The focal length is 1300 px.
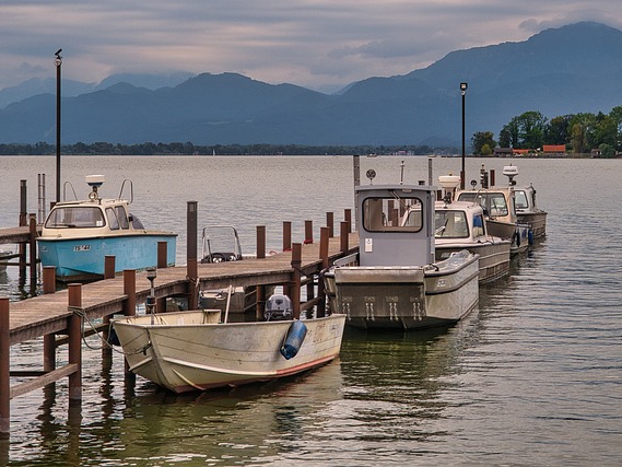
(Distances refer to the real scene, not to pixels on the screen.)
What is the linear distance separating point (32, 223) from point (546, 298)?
1490 centimetres

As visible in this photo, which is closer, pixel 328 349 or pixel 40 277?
pixel 328 349

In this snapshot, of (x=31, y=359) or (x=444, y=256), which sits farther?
(x=444, y=256)

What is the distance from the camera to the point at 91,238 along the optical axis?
33874 millimetres

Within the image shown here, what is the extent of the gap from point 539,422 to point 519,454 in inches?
74.4

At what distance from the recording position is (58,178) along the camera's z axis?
40741 mm

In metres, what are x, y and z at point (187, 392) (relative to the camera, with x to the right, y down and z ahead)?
(-1.94, 2.49, 20.44)

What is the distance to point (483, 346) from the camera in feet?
85.7

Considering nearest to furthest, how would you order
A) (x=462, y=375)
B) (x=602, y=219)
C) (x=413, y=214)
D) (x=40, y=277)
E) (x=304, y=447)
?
1. (x=304, y=447)
2. (x=462, y=375)
3. (x=413, y=214)
4. (x=40, y=277)
5. (x=602, y=219)

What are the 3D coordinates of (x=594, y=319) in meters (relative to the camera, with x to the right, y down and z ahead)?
(6.53, 1.99, 29.93)

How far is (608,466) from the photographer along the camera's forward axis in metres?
17.1

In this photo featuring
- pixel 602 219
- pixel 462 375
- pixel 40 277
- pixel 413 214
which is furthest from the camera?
pixel 602 219

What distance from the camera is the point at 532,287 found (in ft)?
122

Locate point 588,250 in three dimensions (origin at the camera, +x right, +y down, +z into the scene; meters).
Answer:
(10.69, 0.67, 49.98)

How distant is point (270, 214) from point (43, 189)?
3428 cm

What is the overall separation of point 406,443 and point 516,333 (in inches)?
409

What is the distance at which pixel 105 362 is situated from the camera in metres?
23.7

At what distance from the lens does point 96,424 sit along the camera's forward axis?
62.4ft

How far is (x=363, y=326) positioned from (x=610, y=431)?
8.61 metres

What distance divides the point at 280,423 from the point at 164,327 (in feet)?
7.27

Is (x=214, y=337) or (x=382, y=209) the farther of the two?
(x=382, y=209)

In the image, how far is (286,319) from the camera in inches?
858

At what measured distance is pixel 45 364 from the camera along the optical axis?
20.7 m
